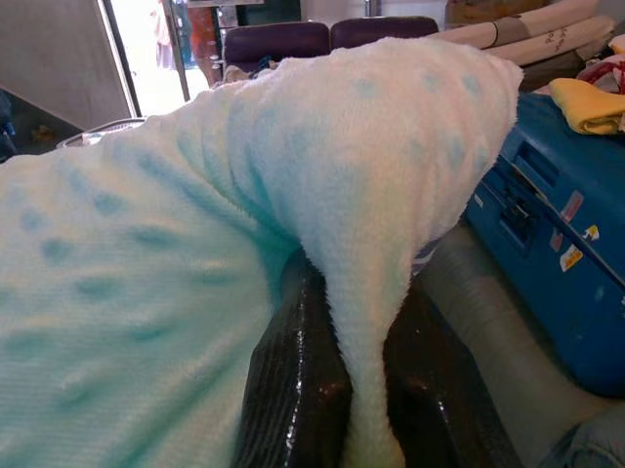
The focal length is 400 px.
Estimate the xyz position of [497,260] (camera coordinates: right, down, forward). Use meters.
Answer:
(0.379, 0.060, 0.811)

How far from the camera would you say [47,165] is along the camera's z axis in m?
0.14

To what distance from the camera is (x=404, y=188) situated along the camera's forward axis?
71 mm

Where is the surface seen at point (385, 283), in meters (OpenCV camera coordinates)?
(0.012, 0.008, 0.064)

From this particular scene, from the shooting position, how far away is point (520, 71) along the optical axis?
150 mm

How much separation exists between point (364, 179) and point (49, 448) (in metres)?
0.08

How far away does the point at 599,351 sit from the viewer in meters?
0.53

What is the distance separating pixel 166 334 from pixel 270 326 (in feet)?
0.13

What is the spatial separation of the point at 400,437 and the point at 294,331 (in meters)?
0.02

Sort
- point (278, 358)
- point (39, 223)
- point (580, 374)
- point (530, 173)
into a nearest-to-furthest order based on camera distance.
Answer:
point (278, 358) → point (39, 223) → point (580, 374) → point (530, 173)

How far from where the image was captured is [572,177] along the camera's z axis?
1.925 feet

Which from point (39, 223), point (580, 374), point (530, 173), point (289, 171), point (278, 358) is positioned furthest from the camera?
point (530, 173)

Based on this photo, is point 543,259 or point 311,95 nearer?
point 311,95

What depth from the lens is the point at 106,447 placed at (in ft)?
0.26

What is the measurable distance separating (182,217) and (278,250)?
0.03m

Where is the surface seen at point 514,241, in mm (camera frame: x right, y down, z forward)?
(377, 18, 741)

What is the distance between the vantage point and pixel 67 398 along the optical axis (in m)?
0.08

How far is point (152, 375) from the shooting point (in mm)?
87

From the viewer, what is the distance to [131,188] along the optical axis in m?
0.12

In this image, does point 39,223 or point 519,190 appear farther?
point 519,190

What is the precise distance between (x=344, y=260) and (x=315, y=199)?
1.4cm

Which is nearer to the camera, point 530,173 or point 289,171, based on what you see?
point 289,171

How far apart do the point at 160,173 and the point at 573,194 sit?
632 millimetres
